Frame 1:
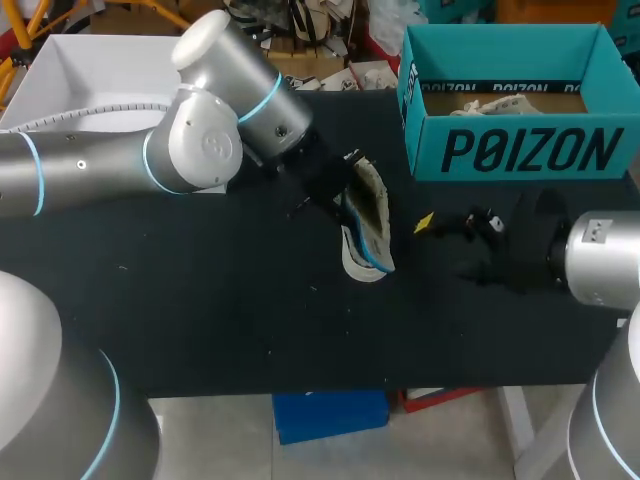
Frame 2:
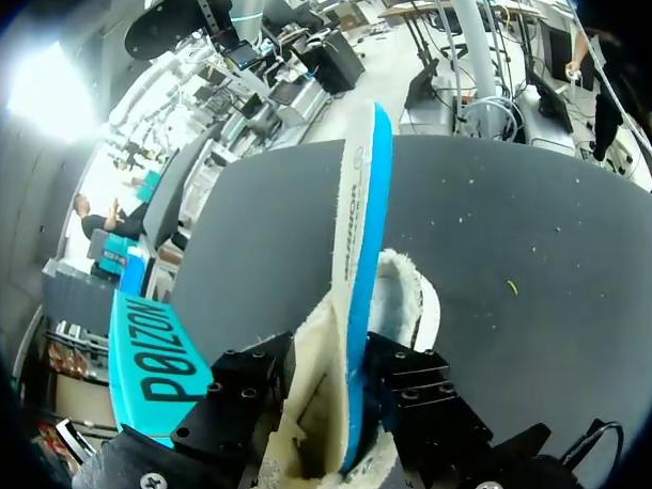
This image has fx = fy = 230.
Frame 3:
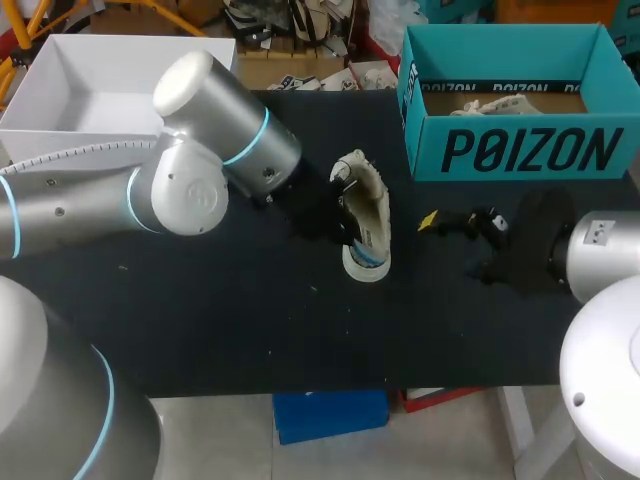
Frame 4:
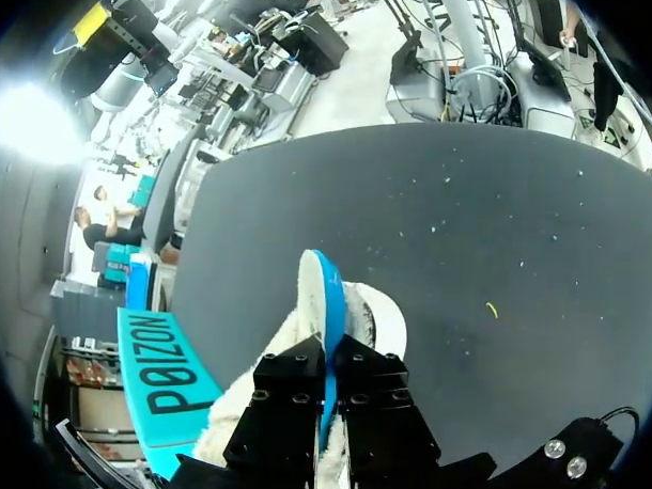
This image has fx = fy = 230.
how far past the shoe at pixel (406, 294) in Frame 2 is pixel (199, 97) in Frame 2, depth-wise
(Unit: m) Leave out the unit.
2.308
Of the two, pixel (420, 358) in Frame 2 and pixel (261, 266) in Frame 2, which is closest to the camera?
pixel (420, 358) in Frame 2
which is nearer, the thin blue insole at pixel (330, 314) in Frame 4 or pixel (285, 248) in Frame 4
thin blue insole at pixel (330, 314) in Frame 4
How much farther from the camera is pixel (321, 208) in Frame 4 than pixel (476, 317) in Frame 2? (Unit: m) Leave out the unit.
0.090
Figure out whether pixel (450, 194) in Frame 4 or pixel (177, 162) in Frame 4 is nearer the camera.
pixel (450, 194) in Frame 4
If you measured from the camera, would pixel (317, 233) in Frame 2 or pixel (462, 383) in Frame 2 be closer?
pixel (462, 383) in Frame 2
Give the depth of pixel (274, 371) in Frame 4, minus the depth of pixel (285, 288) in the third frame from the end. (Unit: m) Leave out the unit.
-0.178
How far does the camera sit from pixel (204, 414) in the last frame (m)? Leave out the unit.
0.202
